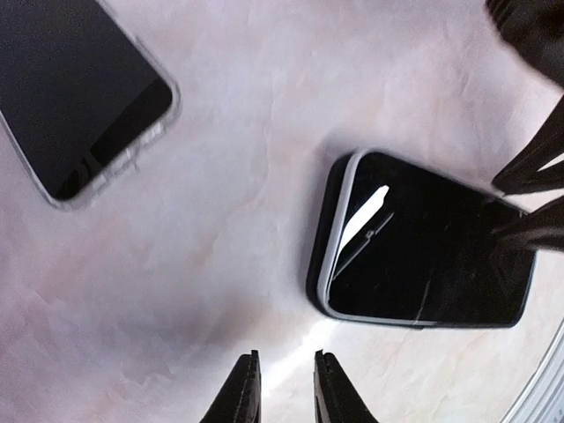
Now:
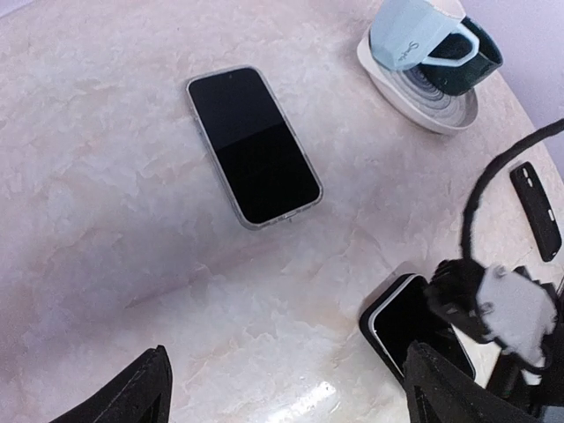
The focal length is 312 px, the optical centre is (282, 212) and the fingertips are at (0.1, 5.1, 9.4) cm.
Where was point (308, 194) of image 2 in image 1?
[150, 109]
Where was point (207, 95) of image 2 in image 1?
out of view
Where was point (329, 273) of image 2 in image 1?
[235, 246]
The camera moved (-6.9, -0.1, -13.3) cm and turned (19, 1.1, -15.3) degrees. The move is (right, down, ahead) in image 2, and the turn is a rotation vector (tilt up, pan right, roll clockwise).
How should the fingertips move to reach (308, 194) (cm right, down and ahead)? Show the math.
Same point in image 1: (150, 109)
Lens distortion: large, but it has little effect on this depth
Without the rotation = (150, 109) rotated by (-19, -1.1, 15.3) degrees = (169, 185)
Disparity in x = 169 - 308 = -139 px
Pixels from centre = 169 - 282 = -113 px
Depth = (focal length * move right - pixels from centre * move ahead) / disparity = (312 * (-6.9) - (-113) * (-13.3)) / (-139) = (-2152.8 - 1502.9) / (-139) = -3655.7 / (-139) = 26.3 cm
Right of the camera = (x - centre x) * depth / focal length = (308 - 282) * 26.3 / 312 = 2.2 cm
Down from the camera = (y - centre y) * depth / focal length = (194 - 212) * 26.3 / 312 = -1.5 cm
From the fingertips = (right, down, depth) - fingertips = (2.2, -1.5, 26.3) - (0.1, 5.1, 9.4) = (2.1, -6.6, 16.9) cm
Is that point where the fingertips would close? no
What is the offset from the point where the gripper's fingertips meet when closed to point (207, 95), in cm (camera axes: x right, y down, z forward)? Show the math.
Same point in image 1: out of view, so can't triangulate
Depth ~ 26.0 cm
Right of the camera ~ -6.7 cm
Down from the camera ~ -10.4 cm
From the fingertips = (right, down, depth) - fingertips = (-6.7, -10.4, 26.0) - (0.1, 5.1, 9.4) = (-6.8, -15.5, 16.6) cm
Is that point where the fingertips would close? no
